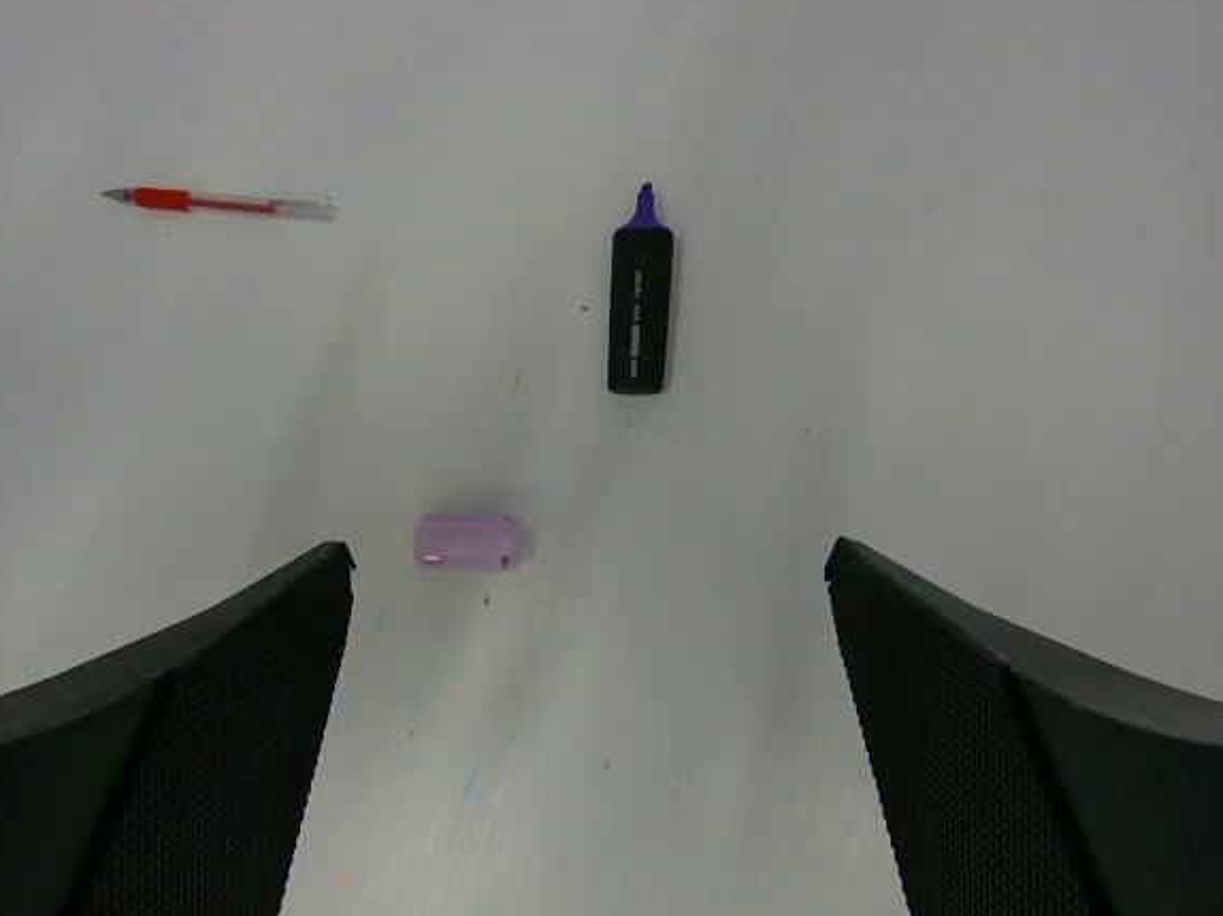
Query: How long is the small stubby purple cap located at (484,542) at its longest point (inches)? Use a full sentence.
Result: Measured end to end, the small stubby purple cap located at (484,542) is approximately 1.8 in.
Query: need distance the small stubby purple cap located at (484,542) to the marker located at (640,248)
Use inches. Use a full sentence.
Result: The distance from the small stubby purple cap located at (484,542) to the marker located at (640,248) is 5.7 in.
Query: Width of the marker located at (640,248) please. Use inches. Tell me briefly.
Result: Width-wise, the marker located at (640,248) comes in at 1.0 in.
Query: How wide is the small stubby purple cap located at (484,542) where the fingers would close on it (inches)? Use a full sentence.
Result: The physical width of the small stubby purple cap located at (484,542) comes out to 0.9 in.
